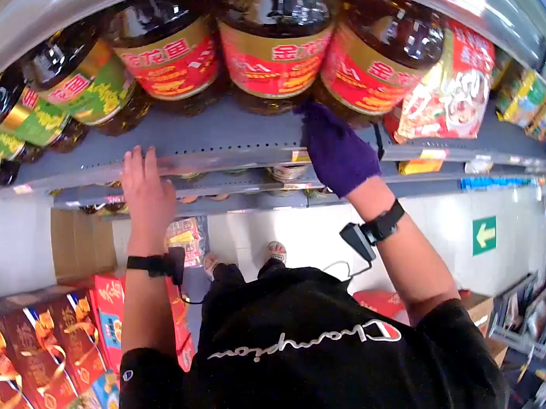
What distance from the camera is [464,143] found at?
46.4 centimetres

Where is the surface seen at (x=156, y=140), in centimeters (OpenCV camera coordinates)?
(-23.9, -13.5, 44.2)

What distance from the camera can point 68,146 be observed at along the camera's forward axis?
1.320 ft

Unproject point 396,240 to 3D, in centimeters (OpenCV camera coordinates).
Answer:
(18.8, 5.4, 32.6)

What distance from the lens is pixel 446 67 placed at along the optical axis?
1.049ft

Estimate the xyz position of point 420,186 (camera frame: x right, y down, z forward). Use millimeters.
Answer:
(892, -102, 1248)

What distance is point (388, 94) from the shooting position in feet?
0.945

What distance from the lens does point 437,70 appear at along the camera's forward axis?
12.75 inches

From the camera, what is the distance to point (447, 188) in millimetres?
1280

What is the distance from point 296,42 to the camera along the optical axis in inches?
8.57

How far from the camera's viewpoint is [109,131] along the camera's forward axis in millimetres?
408

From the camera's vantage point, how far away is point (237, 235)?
135.0 centimetres
